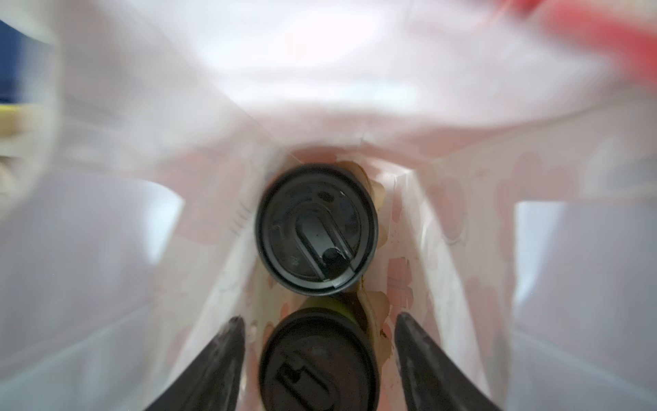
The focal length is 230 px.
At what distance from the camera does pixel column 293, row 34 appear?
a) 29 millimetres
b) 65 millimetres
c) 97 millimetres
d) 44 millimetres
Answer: b) 65 millimetres
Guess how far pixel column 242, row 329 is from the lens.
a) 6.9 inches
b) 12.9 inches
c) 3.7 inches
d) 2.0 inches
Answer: c) 3.7 inches
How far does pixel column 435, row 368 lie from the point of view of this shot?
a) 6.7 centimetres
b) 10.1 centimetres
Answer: a) 6.7 centimetres
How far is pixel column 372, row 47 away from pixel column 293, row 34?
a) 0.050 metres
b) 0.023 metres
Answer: b) 0.023 metres
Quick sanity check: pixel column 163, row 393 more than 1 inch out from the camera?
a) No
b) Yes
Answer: b) Yes
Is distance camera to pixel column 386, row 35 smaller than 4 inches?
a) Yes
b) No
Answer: a) Yes
